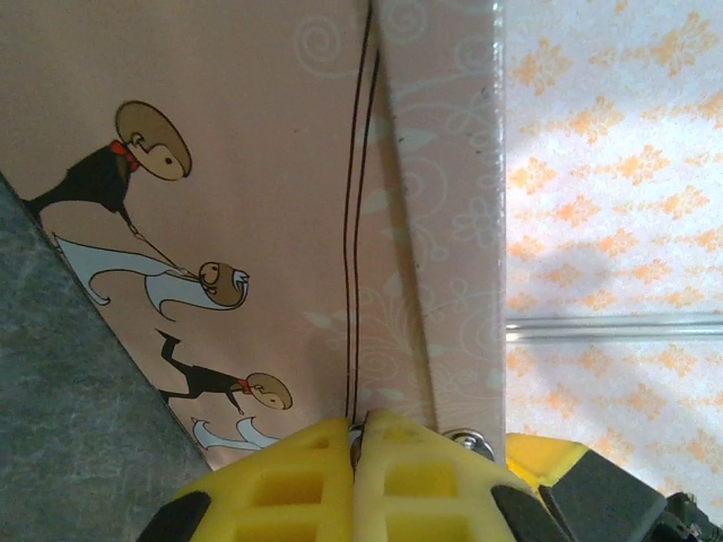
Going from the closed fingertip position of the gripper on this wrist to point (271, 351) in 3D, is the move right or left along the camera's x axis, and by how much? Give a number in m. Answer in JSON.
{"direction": "left", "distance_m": 0.019}

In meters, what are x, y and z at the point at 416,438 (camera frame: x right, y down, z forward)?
(0.011, 0.029, 0.078)

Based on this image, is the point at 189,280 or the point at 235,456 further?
the point at 235,456

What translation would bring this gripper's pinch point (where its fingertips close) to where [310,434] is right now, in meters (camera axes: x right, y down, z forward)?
(-0.010, -0.005, -0.013)

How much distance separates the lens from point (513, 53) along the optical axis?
1.418ft

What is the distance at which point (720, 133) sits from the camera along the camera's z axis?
0.479 meters

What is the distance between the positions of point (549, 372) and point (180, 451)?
762 mm

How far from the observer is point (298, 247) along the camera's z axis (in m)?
0.077

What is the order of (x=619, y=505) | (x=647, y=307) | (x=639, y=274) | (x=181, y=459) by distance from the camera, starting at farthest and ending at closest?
1. (x=647, y=307)
2. (x=639, y=274)
3. (x=619, y=505)
4. (x=181, y=459)

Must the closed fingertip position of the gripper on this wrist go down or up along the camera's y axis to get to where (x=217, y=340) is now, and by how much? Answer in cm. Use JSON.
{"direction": "up", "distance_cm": 2.0}

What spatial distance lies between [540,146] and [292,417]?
502mm

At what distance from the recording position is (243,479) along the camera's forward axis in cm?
6.6

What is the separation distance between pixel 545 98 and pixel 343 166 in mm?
478

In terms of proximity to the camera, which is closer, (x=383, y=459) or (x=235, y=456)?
(x=383, y=459)

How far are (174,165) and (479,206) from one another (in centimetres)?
4.8

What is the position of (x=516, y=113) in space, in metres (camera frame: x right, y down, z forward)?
(0.176, -0.174, 0.484)

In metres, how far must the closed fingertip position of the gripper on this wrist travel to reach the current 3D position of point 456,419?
0.021

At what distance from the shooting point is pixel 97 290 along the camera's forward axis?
9.2 cm

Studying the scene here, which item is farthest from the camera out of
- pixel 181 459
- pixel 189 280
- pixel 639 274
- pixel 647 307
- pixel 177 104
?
pixel 647 307

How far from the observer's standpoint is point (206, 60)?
0.060 metres

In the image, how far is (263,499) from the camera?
0.068 metres

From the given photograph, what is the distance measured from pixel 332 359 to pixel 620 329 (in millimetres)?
813

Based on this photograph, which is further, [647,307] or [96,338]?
[647,307]

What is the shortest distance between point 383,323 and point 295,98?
4.2 cm

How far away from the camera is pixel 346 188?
0.068 m

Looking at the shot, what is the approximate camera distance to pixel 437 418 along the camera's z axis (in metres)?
0.097

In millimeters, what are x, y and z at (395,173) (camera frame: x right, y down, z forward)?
(6, -14, 65)
